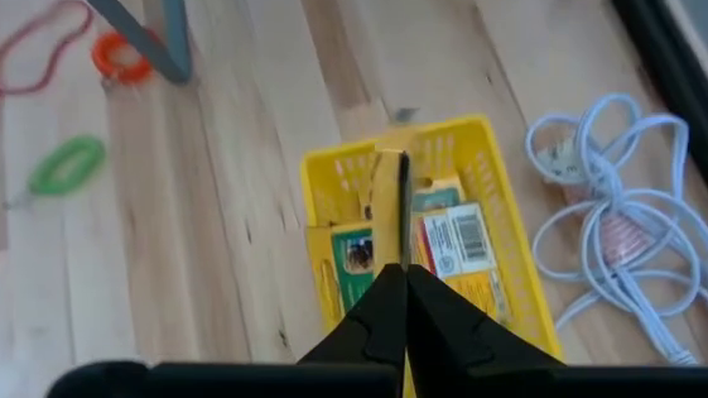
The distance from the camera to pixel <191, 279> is 290 millimetres.
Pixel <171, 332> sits 282 millimetres from the camera.
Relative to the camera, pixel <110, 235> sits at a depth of 306 millimetres.
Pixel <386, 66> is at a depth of 316 millimetres.
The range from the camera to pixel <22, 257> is 310 millimetres.
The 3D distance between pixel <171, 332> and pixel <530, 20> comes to 349 millimetres.
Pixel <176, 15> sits 348 millimetres from the camera.
